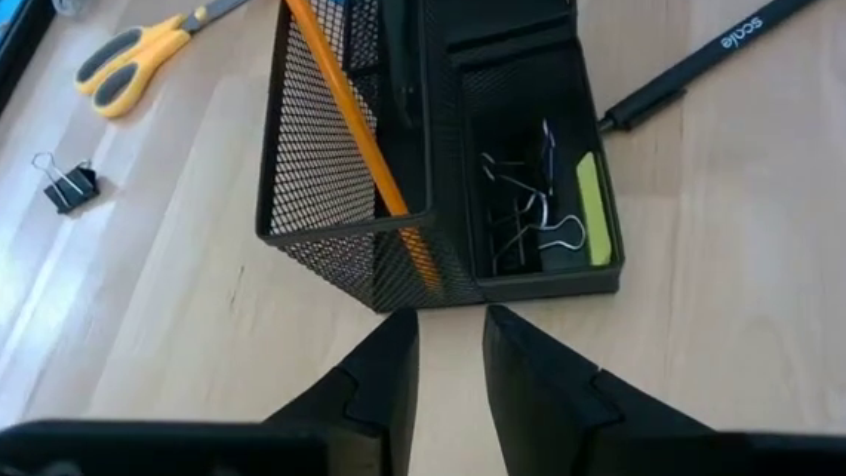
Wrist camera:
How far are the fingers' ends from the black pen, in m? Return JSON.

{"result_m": 0.177}

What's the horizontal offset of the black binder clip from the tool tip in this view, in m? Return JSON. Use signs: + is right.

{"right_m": -0.233}

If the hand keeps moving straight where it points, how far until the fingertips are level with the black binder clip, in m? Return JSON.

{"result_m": 0.225}

